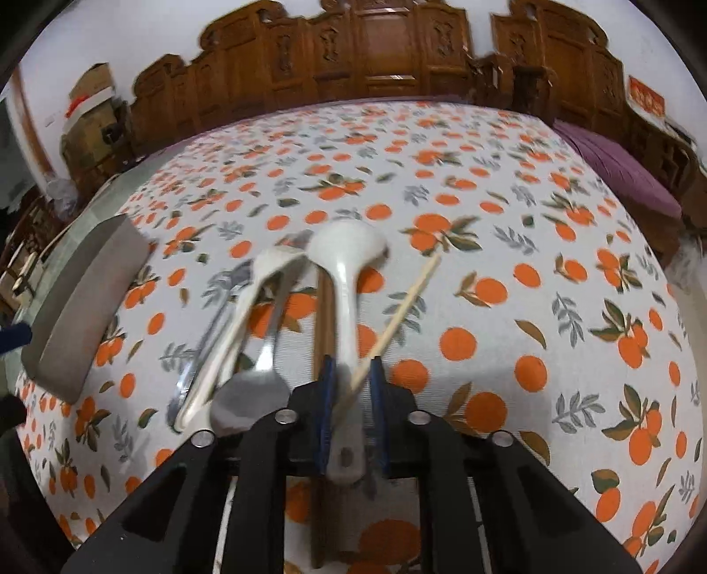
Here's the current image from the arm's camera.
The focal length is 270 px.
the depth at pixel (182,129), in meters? 1.16 m
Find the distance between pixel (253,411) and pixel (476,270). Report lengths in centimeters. 16 cm
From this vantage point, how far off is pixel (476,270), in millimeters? 165 mm
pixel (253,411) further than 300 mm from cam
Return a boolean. false
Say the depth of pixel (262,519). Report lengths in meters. 0.04 m
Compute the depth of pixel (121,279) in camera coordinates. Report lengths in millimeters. 203 mm
